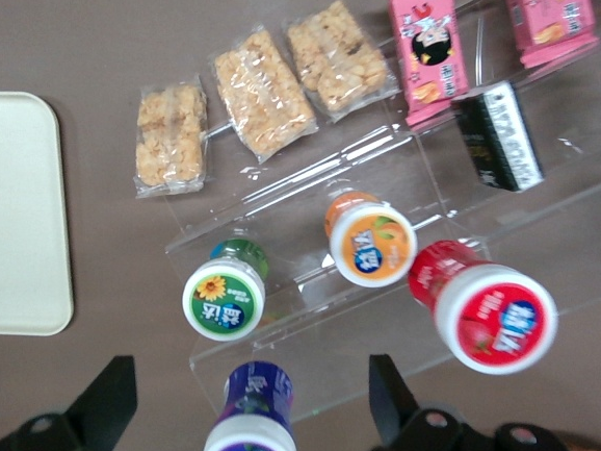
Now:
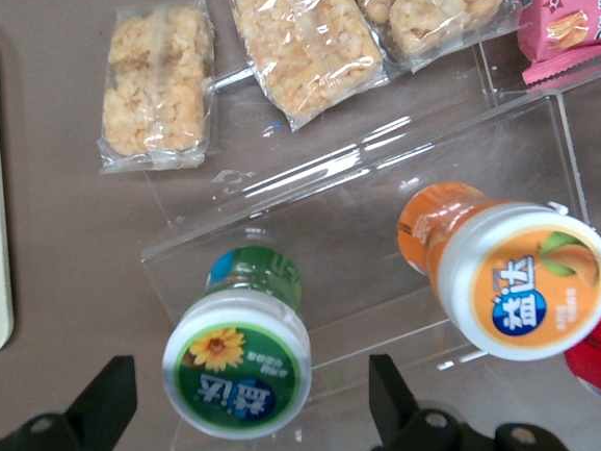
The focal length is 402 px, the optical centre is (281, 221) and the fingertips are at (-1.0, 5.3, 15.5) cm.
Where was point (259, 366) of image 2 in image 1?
[234, 296]
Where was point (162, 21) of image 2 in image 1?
[172, 96]
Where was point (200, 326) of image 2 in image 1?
[201, 276]
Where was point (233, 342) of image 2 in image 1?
[219, 283]
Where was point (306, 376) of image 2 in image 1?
[259, 302]
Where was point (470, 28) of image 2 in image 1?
[367, 93]
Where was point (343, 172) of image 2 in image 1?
[293, 188]
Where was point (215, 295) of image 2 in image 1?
[211, 261]
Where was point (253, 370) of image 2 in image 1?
[230, 299]
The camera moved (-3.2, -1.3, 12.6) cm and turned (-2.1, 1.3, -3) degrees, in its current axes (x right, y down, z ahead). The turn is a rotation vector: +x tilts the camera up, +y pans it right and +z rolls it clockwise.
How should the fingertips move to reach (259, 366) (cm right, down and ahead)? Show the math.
In image 1: (234, 296)
Lens distortion: small
Without the rotation = (234, 296) rotated by (2.1, -1.3, 3) degrees = (222, 278)
Parallax in y = 278 − 366 = -88 px
Pixels from centre = 278 − 221 = 57 px
Depth = (focal length × move down − pixels from centre × move ahead) ÷ parallax = (402 × (-1.3) − 57 × 12.6) ÷ (-88) = (-522.6 − 718.2) ÷ (-88) = -1240.8 ÷ (-88) = 14.1 cm
Right of the camera = (x − centre x) × depth ÷ focal length = (259 − 281) × 14.1 ÷ 402 = -0.8 cm
Down from the camera = (y − centre y) × depth ÷ focal length = (366 − 221) × 14.1 ÷ 402 = 5.1 cm
From the fingertips = (right, down, depth) − fingertips = (-0.8, 5.1, 14.1) − (-1.0, 5.3, 15.5) = (0.2, -0.2, -1.4) cm
Between the fingers? yes
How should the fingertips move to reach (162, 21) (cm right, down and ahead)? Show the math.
In image 1: (172, 96)
Lens distortion: small
Without the rotation = (172, 96) rotated by (2.1, -1.3, 3) degrees = (168, 73)
Parallax in y = 73 − 21 = 52 px
Pixels from centre = 73 − 221 = -148 px
Depth = (focal length × move down − pixels from centre × move ahead) ÷ parallax = (402 × (-1.3) − (-148) × 12.6) ÷ 52 = (-522.6 − (-1864.8)) ÷ 52 = 1342.2 ÷ 52 = 25.8 cm
Right of the camera ≈ -7.7 cm
Down from the camera ≈ -13.0 cm
From the fingertips = (right, down, depth) − fingertips = (-7.7, -13.0, 25.8) − (-1.0, 5.3, 15.5) = (-6.7, -18.3, 10.3) cm
Between the fingers? no
